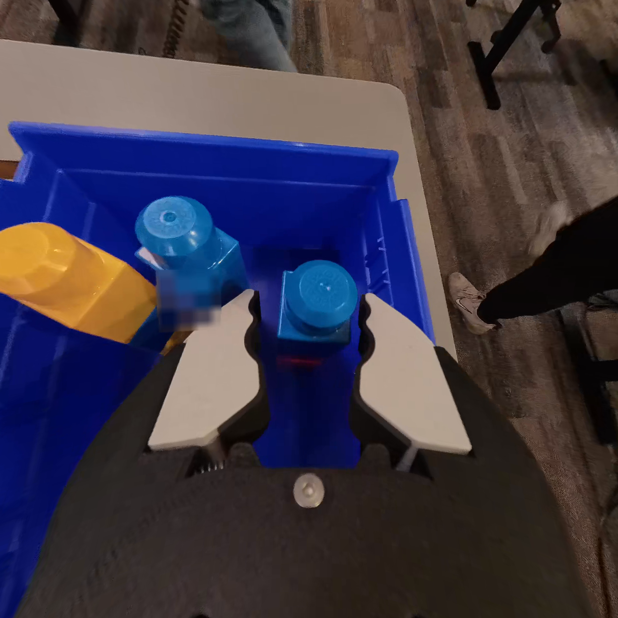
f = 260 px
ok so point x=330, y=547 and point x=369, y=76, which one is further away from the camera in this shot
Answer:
Point x=369, y=76.
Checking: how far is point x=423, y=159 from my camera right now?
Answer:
Approximately 137.3cm.
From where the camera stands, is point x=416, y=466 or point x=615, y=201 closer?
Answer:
Point x=416, y=466.
